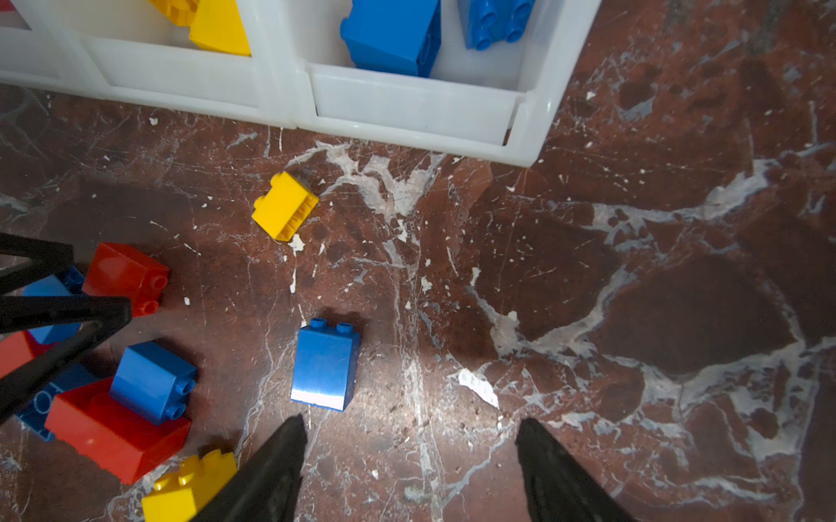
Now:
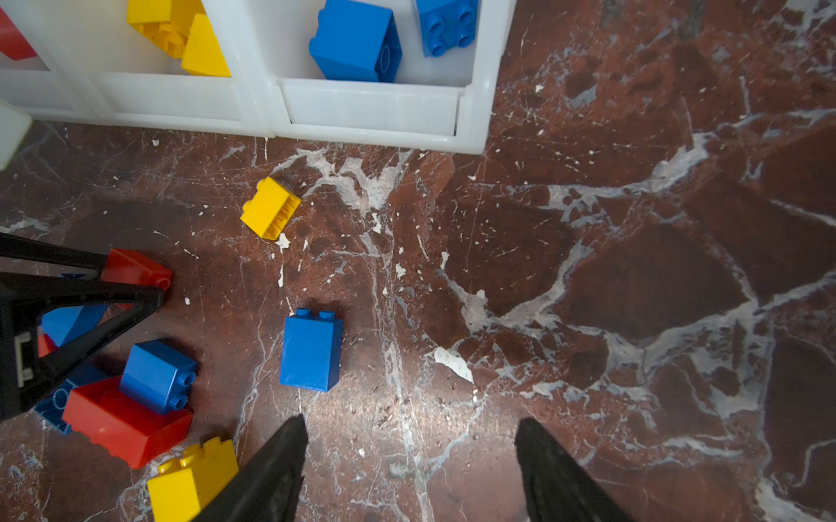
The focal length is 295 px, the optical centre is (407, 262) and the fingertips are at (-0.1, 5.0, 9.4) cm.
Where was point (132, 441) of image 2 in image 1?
[124, 456]
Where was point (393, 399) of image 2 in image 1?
[412, 421]
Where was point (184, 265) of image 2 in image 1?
[184, 261]
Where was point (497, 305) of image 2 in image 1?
[530, 328]
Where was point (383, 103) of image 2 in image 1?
[426, 102]
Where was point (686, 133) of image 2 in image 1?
[746, 158]
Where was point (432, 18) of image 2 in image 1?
[485, 7]
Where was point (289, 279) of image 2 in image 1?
[302, 285]
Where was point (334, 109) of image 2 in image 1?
[369, 104]
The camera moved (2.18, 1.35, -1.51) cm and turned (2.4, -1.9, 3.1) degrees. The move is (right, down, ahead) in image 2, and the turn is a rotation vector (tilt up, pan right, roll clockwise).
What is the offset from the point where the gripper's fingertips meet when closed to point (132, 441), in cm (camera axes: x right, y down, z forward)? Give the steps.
Same point in image 1: (124, 456)
Lens distortion: small
Corrected for the turn = (124, 456) rotated by (-2.4, 1.9, -3.1) degrees = (145, 483)
Disparity in y = 483 - 441 = 42 px
Pixels from centre = 483 - 262 = 221 px
Depth = (focal length × move down - pixels from centre × move ahead) / disparity = (295 × 1.35 - 221 × (-1.51)) / 42 = (398.25 - (-333.71)) / 42 = 731.96 / 42 = 17.4 cm
Right of the camera ≈ -16.3 cm
Down from the camera ≈ 10.0 cm
Offset = (right, down, depth) - fingertips = (-16.3, 10.0, 17.4) - (-0.1, 5.0, 9.4) = (-16.2, 5.0, 8.0) cm
Between the fingers? no
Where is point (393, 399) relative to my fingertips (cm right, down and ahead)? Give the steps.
Same point in image 1: (412, 421)
Lens distortion: small
Corrected for the turn = (412, 421) rotated by (-2.4, 1.9, -3.1) degrees = (431, 437)
Disparity in x = 431 - 393 = 38 px
Pixels from centre = 431 - 407 = 24 px
Depth = (focal length × move right - pixels from centre × move ahead) / disparity = (295 × 2.18 - 24 × (-1.51)) / 38 = (643.1 - (-36.24)) / 38 = 679.34 / 38 = 17.9 cm
Right of the camera ≈ -0.8 cm
Down from the camera ≈ 7.8 cm
Offset = (right, down, depth) - fingertips = (-0.8, 7.8, 17.9) - (-0.1, 5.0, 9.4) = (-0.7, 2.8, 8.5) cm
Between the fingers? no
